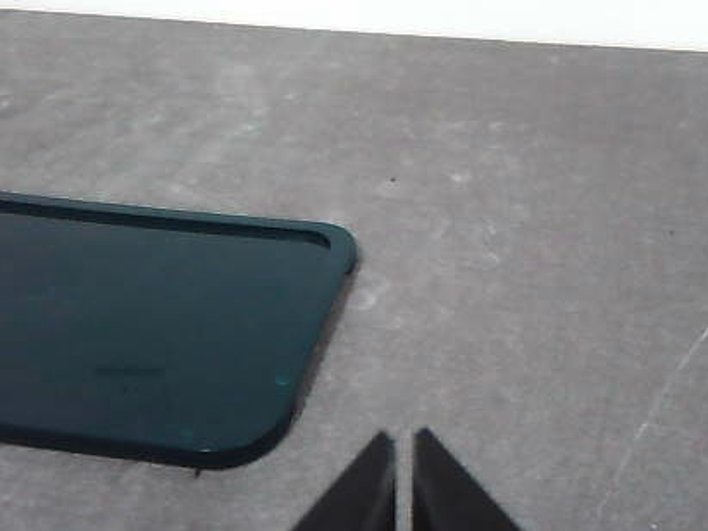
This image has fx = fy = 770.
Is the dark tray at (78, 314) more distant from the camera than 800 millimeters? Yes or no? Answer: no
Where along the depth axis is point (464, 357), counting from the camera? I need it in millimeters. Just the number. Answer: 323
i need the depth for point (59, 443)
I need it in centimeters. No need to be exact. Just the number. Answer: 28
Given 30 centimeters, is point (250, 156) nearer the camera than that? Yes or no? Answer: no
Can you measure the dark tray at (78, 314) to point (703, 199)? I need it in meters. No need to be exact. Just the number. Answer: 0.34
